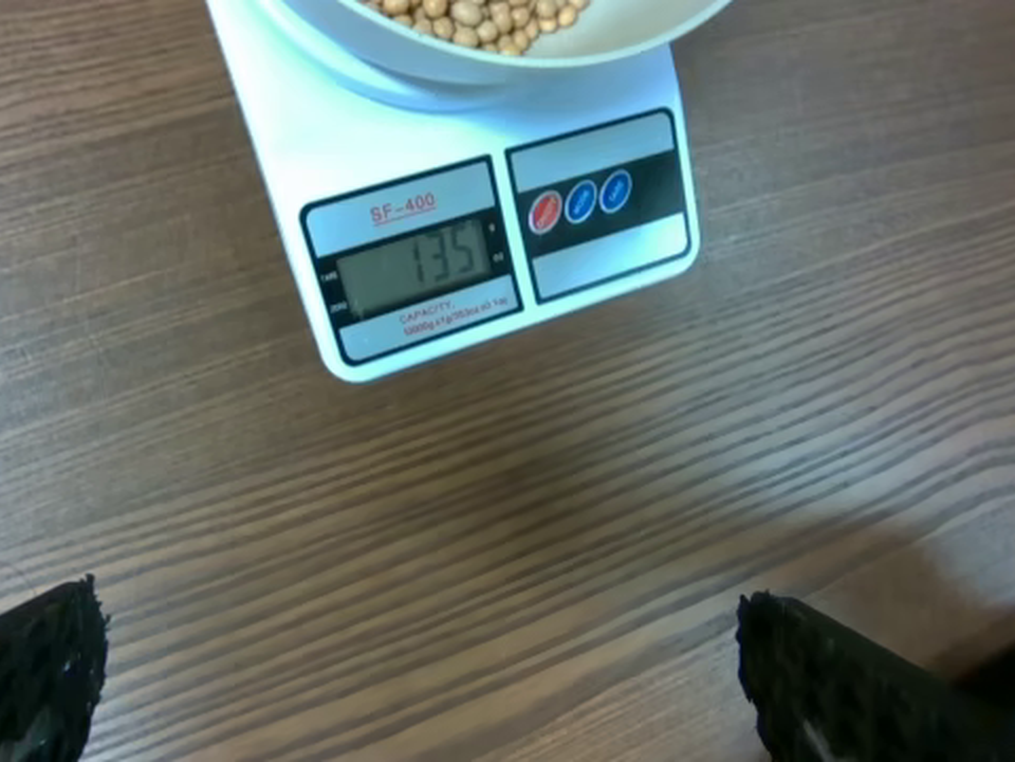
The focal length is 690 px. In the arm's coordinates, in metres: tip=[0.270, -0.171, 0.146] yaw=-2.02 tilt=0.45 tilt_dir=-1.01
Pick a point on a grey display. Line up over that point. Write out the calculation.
Grey display: at (434, 261)
Going straight down, the gripper lands at: (328, 441)
Offset right in the image ≈ 0.034 m
Offset up in the image ≈ 0.064 m
Image right, in the arm's axes = (cos(yaw), sin(yaw)) = (cos(-2.02), sin(-2.02)) = (-0.434, -0.901)
Image up, in the arm's axes = (-sin(yaw), cos(yaw)) = (0.901, -0.434)
Move = offset right * image right + offset up * image up = 0.034 * (-0.434, -0.901) + 0.064 * (0.901, -0.434) = (0.043, -0.058) m
Target = tip + move = (0.270, -0.171) + (0.043, -0.058) = (0.313, -0.229) m
Length of the move = sqrt(0.043^2 + (-0.058)^2) = 0.072 m
Lined up already (within 0.02 m)? 0.072 >= 0.02, so no
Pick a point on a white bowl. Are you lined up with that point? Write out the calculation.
White bowl: at (375, 41)
Going straight down, the gripper lands at: (328, 441)
Offset right in the image ≈ 0.002 m
Offset up in the image ≈ 0.106 m
Image right, in the arm's axes = (cos(yaw), sin(yaw)) = (cos(-2.02), sin(-2.02)) = (-0.434, -0.901)
Image up, in the arm's axes = (-sin(yaw), cos(yaw)) = (0.901, -0.434)
Move = offset right * image right + offset up * image up = 0.002 * (-0.434, -0.901) + 0.106 * (0.901, -0.434) = (0.095, -0.048) m
Target = tip + move = (0.270, -0.171) + (0.095, -0.048) = (0.365, -0.219) m
Length of the move = sqrt(0.095^2 + (-0.048)^2) = 0.106 m
Lined up (within 0.02 m)? 0.106 >= 0.02, so no
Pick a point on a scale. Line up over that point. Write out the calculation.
Scale: at (487, 204)
Going straight down, the gripper lands at: (328, 441)
Offset right in the image ≈ 0.052 m
Offset up in the image ≈ 0.084 m
Image right, in the arm's axes = (cos(yaw), sin(yaw)) = (cos(-2.02), sin(-2.02)) = (-0.434, -0.901)
Image up, in the arm's axes = (-sin(yaw), cos(yaw)) = (0.901, -0.434)
Move = offset right * image right + offset up * image up = 0.052 * (-0.434, -0.901) + 0.084 * (0.901, -0.434) = (0.053, -0.083) m
Target = tip + move = (0.270, -0.171) + (0.053, -0.083) = (0.323, -0.254) m
Length of the move = sqrt(0.053^2 + (-0.083)^2) = 0.098 m
Lined up already (within 0.02 m)? 0.098 >= 0.02, so no
